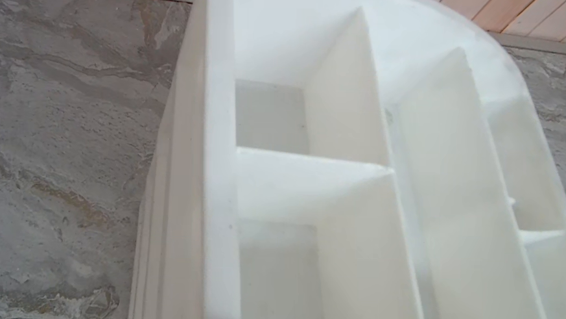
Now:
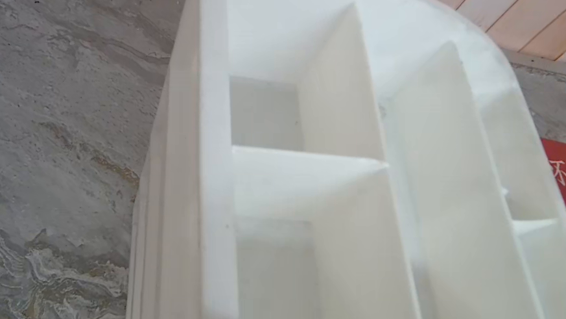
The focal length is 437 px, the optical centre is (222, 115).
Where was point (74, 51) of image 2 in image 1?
[7, 71]
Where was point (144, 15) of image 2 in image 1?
[81, 25]
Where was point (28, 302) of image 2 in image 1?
out of view
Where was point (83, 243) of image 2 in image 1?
[29, 279]
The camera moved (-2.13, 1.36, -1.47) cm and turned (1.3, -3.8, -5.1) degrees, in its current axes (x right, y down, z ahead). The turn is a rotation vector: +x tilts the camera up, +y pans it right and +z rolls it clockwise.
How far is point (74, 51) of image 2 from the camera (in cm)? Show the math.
Same point in image 1: (7, 71)
Lens distortion: small
Without the rotation = (7, 71) rotated by (-1.3, 3.8, 5.1) degrees = (46, 65)
Parallax in x = 46 - 74 = -28 px
Pixels from centre = 46 - 222 = -176 px
Depth = (focal length × move right - pixels from centre × move ahead) / parallax = (437 × (-2.13) - (-176) × (-1.47)) / (-28) = (-930.81 - 258.72) / (-28) = -1189.53 / (-28) = 42.5 cm
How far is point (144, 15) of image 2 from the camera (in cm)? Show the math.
Same point in image 1: (81, 25)
Lens distortion: small, but non-square pixels can throw off triangulation
Depth by eye ≈ 45.5 cm
